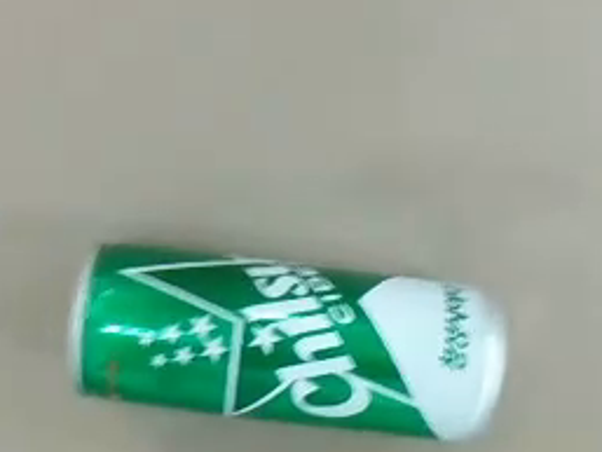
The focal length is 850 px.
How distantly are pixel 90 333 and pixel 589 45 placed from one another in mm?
202

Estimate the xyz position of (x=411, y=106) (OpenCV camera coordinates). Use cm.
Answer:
(3.9, -4.3, 29.4)

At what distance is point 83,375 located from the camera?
9.83 inches

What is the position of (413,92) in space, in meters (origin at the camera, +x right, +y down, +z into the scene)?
(0.039, -0.047, 0.294)

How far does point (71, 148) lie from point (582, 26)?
0.188 m

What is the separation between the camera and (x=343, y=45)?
292mm

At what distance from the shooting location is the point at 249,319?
247 mm

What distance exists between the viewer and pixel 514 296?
299 millimetres

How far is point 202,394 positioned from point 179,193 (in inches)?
3.00

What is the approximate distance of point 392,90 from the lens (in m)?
0.293

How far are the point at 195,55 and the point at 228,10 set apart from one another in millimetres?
19

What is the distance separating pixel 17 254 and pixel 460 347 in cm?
15.8

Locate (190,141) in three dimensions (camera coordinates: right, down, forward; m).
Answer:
(-0.038, -0.030, 0.292)

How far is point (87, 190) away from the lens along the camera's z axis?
29.2cm

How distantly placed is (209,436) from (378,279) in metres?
0.090

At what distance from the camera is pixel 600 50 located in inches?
11.60

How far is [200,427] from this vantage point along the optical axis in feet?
0.979

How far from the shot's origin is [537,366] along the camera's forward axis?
0.989ft
